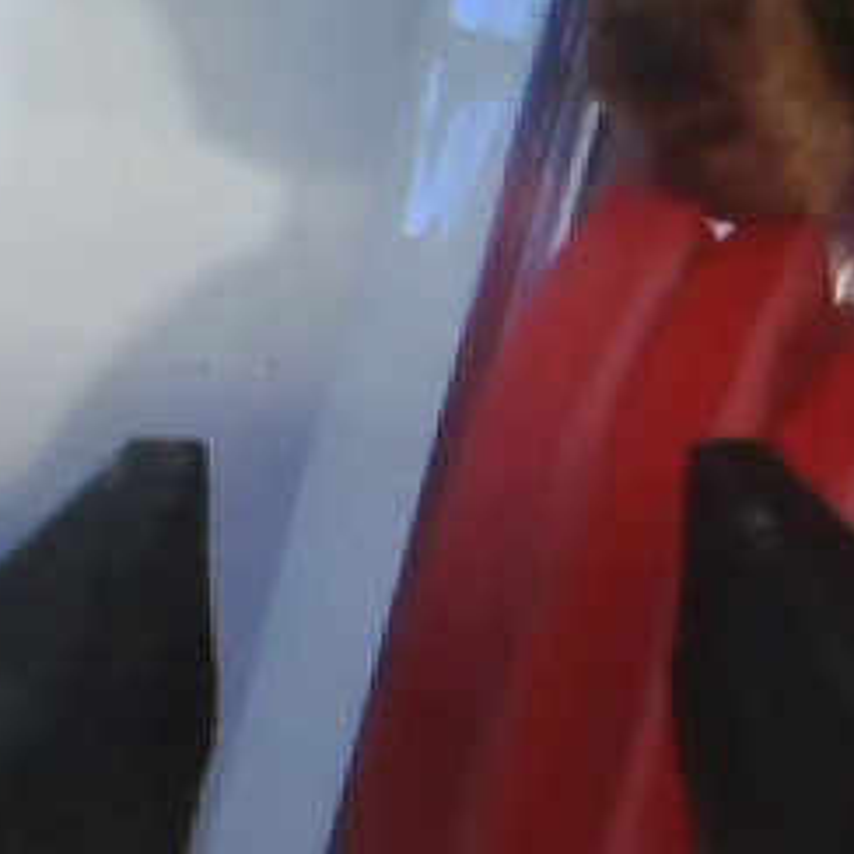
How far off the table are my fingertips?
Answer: 7.0 cm
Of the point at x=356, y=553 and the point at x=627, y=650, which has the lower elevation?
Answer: The point at x=356, y=553
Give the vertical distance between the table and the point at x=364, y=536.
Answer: 0.0 cm
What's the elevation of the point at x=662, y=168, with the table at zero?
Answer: 5.2 cm
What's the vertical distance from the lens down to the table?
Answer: 18.7 cm
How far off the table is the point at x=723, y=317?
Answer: 5.3 cm
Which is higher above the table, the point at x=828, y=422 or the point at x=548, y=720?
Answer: The point at x=548, y=720
